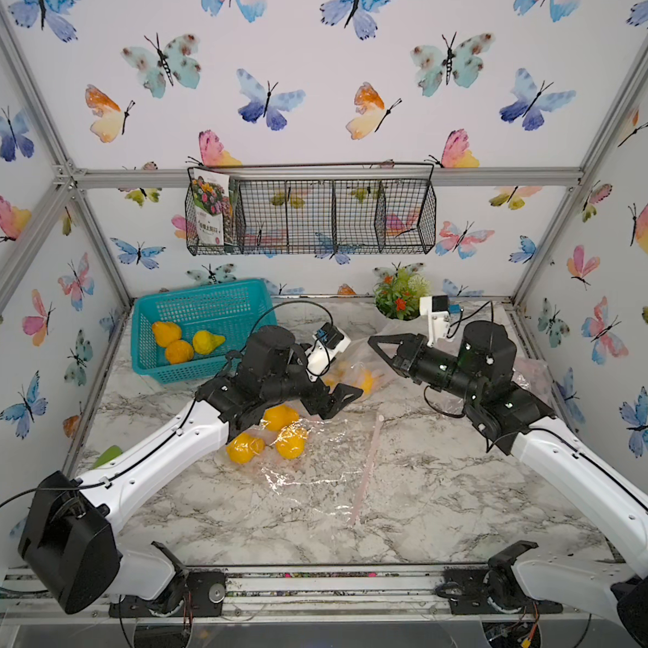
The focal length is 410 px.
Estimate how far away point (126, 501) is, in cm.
43.6
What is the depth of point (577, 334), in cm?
100.5
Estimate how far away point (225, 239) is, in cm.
93.0
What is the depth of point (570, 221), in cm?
102.1
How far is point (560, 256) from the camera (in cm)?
107.7
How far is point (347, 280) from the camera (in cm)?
121.6
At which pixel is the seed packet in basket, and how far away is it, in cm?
(210, 199), 90.7 cm
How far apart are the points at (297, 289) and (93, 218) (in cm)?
57.9
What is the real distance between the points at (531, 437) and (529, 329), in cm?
82.1
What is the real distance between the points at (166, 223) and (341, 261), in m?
0.49
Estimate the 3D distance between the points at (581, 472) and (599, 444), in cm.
57.8
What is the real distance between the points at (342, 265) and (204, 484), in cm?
69.5
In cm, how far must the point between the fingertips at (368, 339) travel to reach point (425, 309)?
10.8
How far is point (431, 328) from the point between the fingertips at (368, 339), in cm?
10.9
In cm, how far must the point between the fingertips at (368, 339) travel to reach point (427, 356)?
11.3
